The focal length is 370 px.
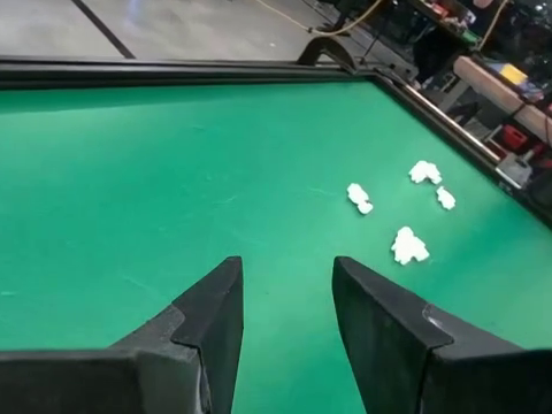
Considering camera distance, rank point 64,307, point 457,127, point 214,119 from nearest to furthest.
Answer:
1. point 64,307
2. point 214,119
3. point 457,127

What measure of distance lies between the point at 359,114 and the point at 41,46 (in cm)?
167.0

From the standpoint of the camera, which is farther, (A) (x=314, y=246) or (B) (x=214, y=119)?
(B) (x=214, y=119)

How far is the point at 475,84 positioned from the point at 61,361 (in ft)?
6.668

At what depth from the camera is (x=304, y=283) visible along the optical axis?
0.274 metres

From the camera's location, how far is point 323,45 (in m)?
0.659

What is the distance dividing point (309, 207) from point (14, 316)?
0.240m

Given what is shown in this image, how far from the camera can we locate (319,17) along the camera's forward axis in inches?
161.47

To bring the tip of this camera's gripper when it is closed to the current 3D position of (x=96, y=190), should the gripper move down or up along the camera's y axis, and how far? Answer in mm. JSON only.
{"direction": "up", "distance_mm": 32}

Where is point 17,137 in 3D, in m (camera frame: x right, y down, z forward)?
(-0.176, -0.047, 0.242)

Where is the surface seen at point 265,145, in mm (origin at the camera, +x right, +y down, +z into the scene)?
(-12, -63, 383)

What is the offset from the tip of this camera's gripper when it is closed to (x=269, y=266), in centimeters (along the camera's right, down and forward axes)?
(-0.8, 2.2, 16.0)

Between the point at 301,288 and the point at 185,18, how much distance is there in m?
2.753

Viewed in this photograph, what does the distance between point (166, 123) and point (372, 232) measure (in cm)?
21.8

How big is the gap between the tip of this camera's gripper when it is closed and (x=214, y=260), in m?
0.148

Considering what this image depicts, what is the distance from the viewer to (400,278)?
334 millimetres

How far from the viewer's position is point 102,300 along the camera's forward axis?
0.638 ft

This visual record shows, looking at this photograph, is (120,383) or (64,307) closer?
(120,383)

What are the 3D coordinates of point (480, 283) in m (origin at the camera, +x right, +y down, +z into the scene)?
(0.210, 0.079, 0.394)

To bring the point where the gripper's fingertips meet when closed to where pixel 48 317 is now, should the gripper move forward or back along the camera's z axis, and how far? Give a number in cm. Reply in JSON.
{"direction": "forward", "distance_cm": 6.6}

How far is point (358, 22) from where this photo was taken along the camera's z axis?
12.981ft

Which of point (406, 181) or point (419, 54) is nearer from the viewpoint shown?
point (406, 181)

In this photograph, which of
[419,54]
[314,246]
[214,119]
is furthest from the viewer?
[419,54]

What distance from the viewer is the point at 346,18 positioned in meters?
4.071

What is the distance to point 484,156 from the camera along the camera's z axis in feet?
2.253

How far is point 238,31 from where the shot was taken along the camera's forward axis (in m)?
2.837

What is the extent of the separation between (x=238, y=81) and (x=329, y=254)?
253 millimetres
